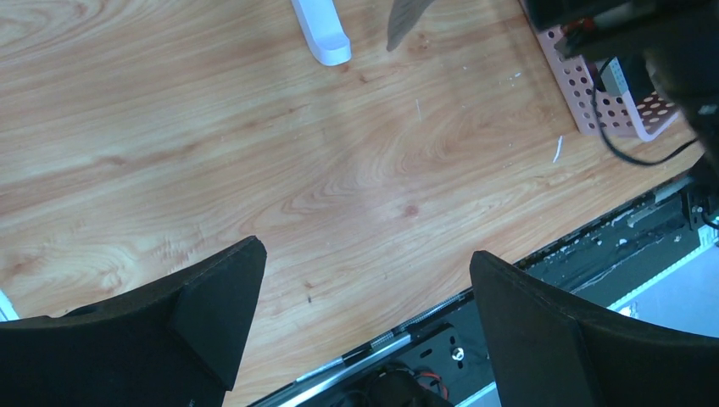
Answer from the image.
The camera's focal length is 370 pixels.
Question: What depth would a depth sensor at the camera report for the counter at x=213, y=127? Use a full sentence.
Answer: Looking through the camera, the counter at x=213, y=127 is about 12.4 inches away.

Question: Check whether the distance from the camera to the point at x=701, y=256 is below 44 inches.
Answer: yes

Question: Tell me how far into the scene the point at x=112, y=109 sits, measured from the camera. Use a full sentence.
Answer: From the lens, the point at x=112, y=109 is about 11.3 inches away.

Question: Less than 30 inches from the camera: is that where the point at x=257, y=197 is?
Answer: yes

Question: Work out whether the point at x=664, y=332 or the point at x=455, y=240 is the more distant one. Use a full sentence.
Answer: Of the point at x=664, y=332 and the point at x=455, y=240, the more remote from the camera is the point at x=455, y=240.

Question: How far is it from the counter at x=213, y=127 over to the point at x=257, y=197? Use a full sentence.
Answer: The straight-line distance between the counter at x=213, y=127 and the point at x=257, y=197 is 2.8 inches.

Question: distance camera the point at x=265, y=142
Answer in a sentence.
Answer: The distance from the camera to the point at x=265, y=142 comes out to 13.0 inches.

